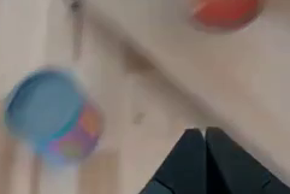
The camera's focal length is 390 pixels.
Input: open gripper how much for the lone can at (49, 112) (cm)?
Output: 5.7
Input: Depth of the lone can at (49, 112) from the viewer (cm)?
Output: 31.1
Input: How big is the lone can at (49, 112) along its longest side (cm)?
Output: 8.3
